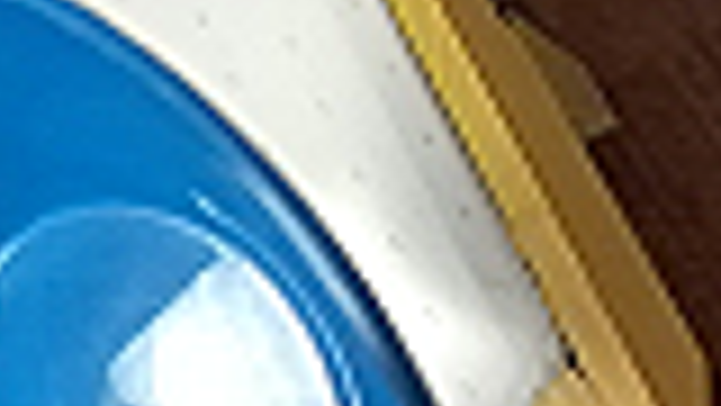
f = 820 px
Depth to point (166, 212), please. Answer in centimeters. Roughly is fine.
~16 cm
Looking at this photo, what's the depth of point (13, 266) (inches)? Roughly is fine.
~7 in
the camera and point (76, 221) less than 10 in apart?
yes
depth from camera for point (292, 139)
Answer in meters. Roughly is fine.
~0.26 m
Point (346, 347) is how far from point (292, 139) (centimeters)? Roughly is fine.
~17 cm
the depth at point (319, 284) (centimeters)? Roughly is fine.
~10 cm
